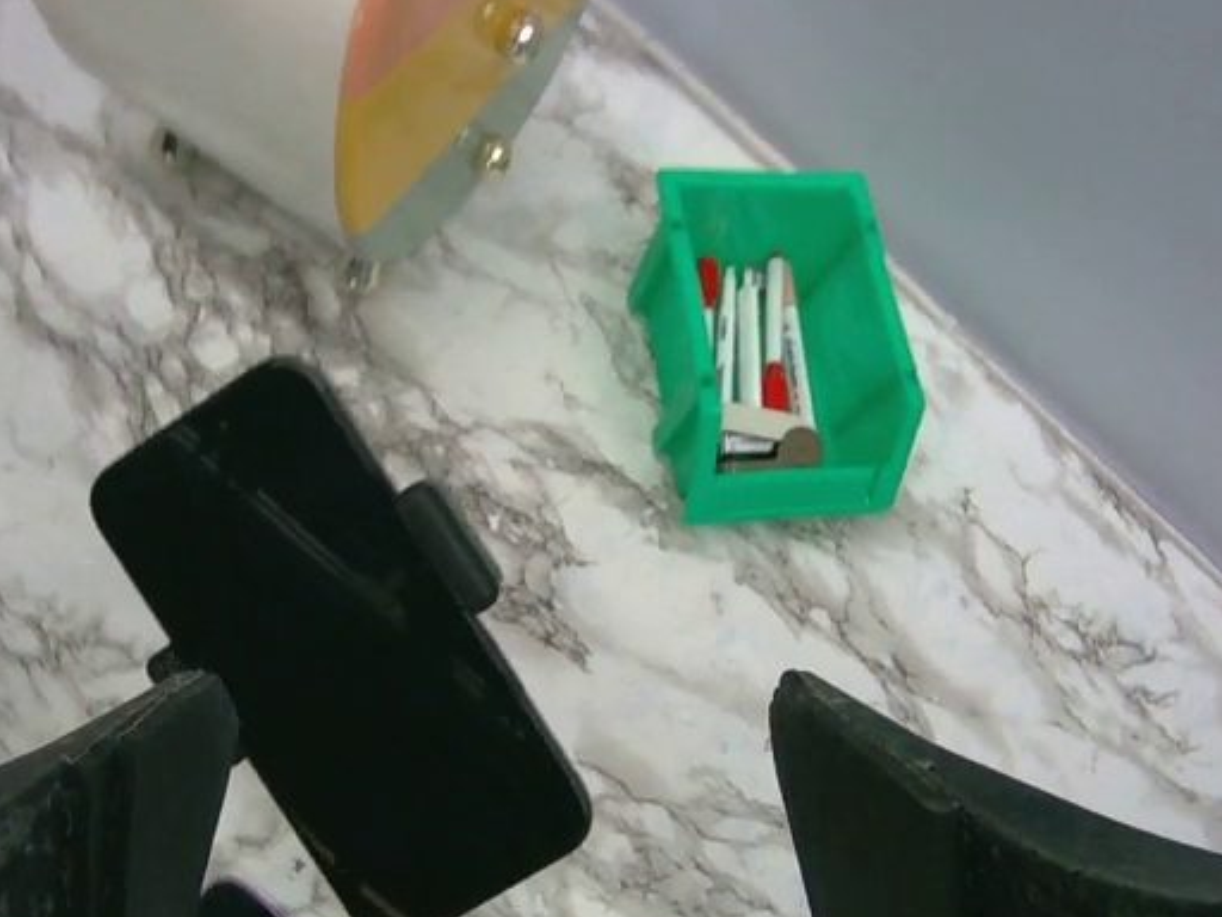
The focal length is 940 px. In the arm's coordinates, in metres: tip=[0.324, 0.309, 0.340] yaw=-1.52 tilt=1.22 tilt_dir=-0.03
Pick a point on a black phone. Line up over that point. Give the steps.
Black phone: at (395, 736)
Spot straight below the gripper: (440, 771)
Error right in the image ≈ -0.012 m
Error up in the image ≈ 0.009 m
Image right, in the arm's axes = (cos(yaw), sin(yaw)) = (cos(-1.52), sin(-1.52)) = (0.051, -0.999)
Image up, in the arm's axes = (-sin(yaw), cos(yaw)) = (0.999, 0.051)
Move = error right × image right + error up × image up = -0.012 × (0.051, -0.999) + 0.009 × (0.999, 0.051) = (0.008, 0.012) m
Goal = tip + move = (0.324, 0.309) + (0.008, 0.012) = (0.332, 0.321) m
Length of the move = √(0.008² + 0.012²) = 0.014 m
Lined up already (within 0.02 m)? 0.014 < 0.02, so yes
